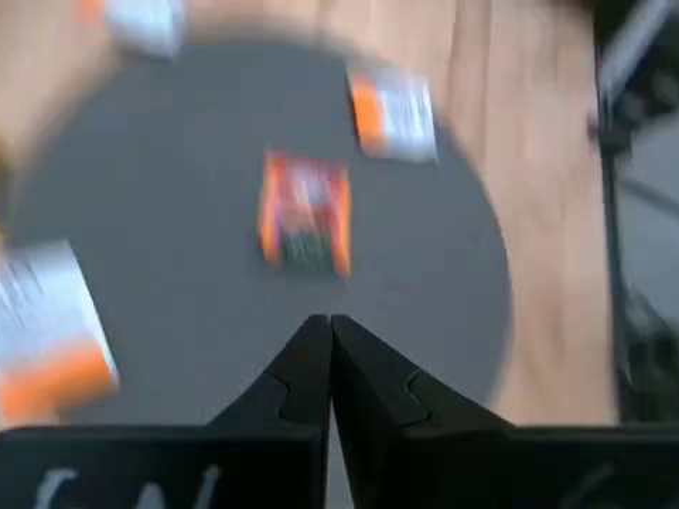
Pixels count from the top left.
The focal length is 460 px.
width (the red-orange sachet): 7.1 centimetres.
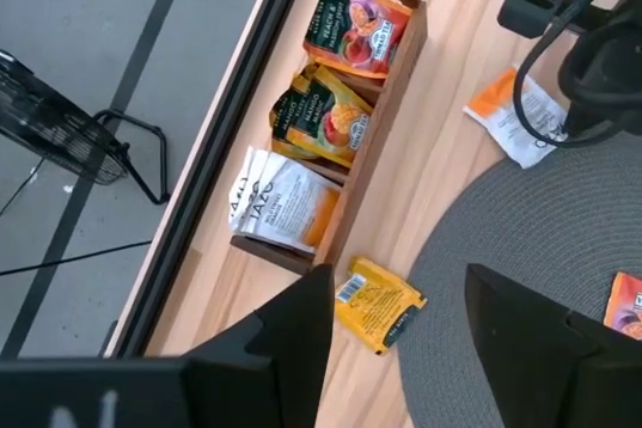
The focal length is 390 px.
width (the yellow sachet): 6.1 centimetres.
